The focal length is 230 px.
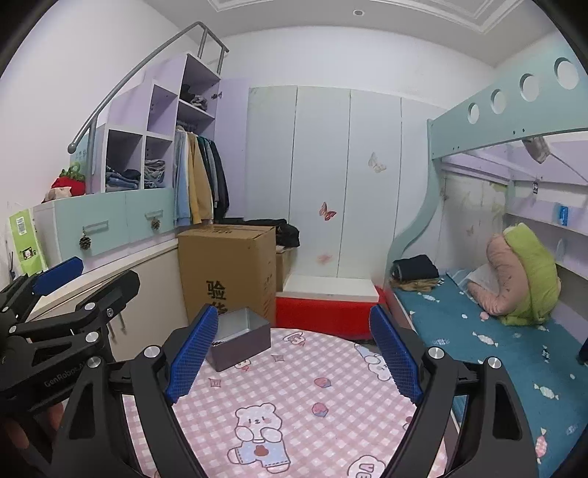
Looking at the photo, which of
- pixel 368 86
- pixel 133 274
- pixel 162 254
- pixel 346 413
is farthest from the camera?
pixel 368 86

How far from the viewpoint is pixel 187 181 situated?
1.13 metres

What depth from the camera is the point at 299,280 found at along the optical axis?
164.5cm

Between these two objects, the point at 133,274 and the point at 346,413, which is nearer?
the point at 133,274

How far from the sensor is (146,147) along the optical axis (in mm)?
1017

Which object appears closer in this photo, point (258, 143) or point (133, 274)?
point (133, 274)

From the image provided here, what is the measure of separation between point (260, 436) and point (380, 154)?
1675mm

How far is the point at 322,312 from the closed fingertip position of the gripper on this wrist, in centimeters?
134.3

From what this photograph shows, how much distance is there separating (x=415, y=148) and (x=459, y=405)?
63.47 inches

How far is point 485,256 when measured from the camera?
1.48m

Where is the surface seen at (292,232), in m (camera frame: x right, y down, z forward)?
(-0.019, -0.088, 1.472)

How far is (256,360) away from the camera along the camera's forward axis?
427 millimetres

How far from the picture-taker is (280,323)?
1.46 m

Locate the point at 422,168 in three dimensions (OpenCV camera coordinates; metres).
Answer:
(0.950, -0.581, 1.434)

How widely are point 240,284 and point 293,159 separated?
991 mm

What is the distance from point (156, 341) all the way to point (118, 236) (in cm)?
51.8

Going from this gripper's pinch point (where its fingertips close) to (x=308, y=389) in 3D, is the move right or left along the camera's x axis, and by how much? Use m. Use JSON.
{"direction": "right", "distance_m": 0.023}

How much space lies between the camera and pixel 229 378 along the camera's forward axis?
0.37 m

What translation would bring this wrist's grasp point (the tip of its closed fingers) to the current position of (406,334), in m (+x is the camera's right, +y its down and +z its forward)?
(0.048, 0.002, -0.043)

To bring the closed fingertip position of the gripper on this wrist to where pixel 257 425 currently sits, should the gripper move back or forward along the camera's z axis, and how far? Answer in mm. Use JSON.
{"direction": "forward", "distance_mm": 140}

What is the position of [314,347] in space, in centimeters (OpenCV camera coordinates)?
(4.2, 22.6, 47.2)

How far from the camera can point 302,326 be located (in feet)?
4.75

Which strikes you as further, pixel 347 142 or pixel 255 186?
pixel 255 186

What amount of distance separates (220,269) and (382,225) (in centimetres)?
116.5

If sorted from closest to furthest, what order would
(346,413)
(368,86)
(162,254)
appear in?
(346,413), (162,254), (368,86)

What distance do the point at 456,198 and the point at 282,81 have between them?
163.4 centimetres

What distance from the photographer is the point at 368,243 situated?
64.09 inches
